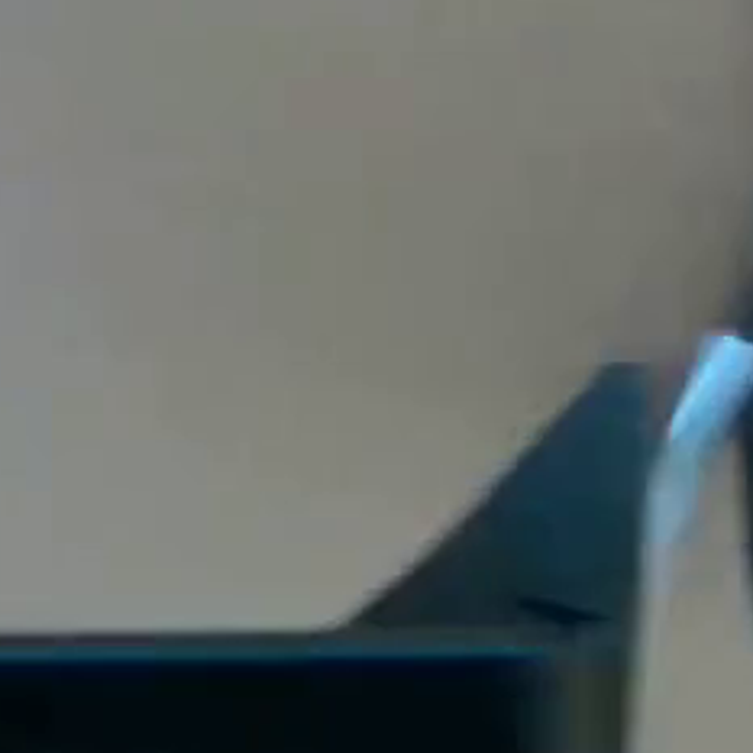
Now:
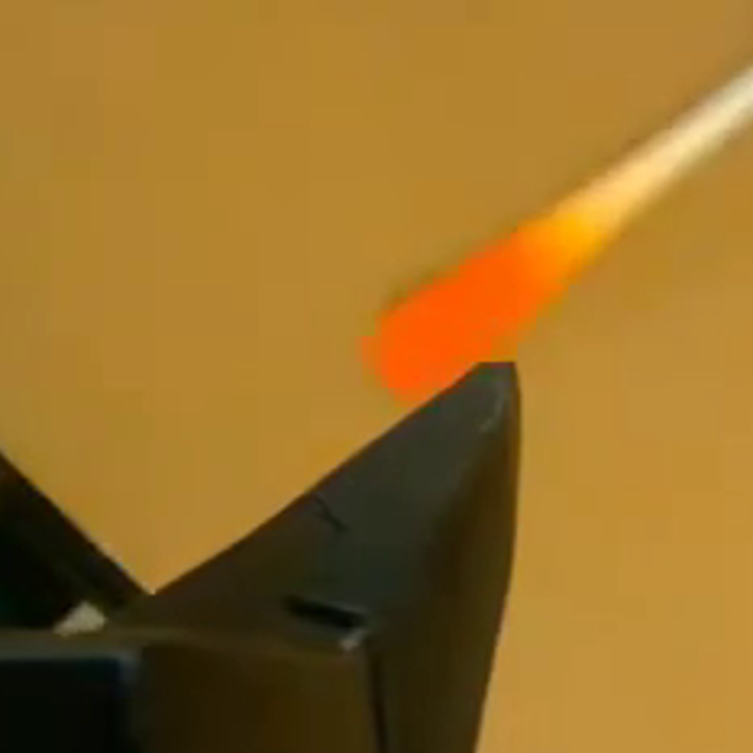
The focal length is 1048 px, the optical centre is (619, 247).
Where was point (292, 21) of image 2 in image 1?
out of view
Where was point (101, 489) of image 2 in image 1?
out of view
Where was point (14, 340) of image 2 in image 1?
out of view
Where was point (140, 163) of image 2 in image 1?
out of view
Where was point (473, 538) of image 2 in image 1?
on the gripper
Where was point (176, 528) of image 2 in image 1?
out of view
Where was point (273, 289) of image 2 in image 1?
out of view
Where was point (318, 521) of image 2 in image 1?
on the gripper
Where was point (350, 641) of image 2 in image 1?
on the gripper
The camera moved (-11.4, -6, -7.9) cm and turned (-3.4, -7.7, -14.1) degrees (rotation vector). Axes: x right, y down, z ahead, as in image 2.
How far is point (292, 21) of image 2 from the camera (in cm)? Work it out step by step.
In image 1: out of view, so can't triangulate
Estimated depth ≈ 20.0 cm
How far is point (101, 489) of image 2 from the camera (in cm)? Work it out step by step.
In image 1: out of view, so can't triangulate
Estimated depth ≈ 26.3 cm
